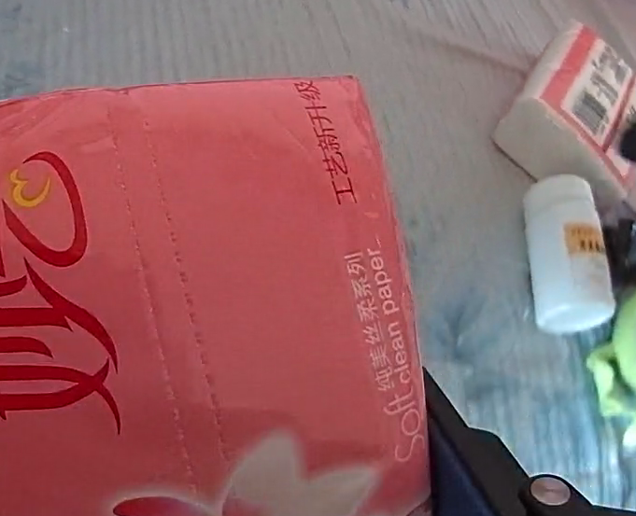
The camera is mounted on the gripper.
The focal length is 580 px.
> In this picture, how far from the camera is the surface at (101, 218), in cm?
roughly 8.0 cm
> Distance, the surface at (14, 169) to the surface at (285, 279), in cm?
roughly 4.5 cm
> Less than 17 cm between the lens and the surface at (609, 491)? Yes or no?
no
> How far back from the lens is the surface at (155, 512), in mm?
roughly 79 mm
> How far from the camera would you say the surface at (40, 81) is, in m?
roughly 0.283 m
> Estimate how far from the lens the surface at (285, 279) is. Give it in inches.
roughly 3.6 in
